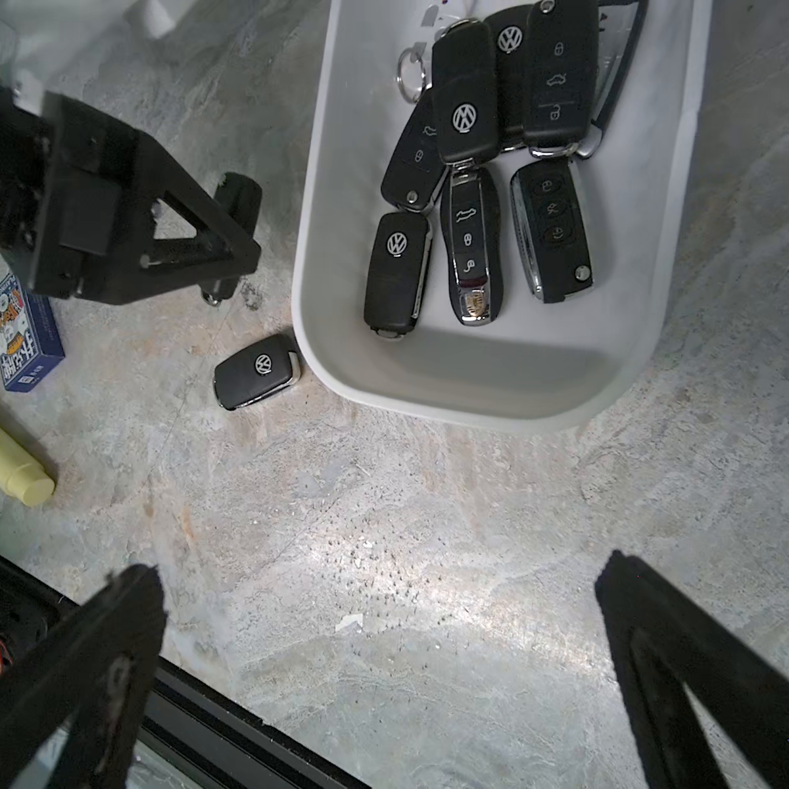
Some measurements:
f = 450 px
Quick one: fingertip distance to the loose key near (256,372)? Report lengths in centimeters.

23.1 cm.

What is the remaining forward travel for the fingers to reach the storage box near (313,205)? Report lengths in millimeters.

186 mm.

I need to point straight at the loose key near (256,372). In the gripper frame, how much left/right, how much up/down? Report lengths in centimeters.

8.6 cm to the left, 3.6 cm down.

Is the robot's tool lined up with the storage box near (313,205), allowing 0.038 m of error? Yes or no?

No.

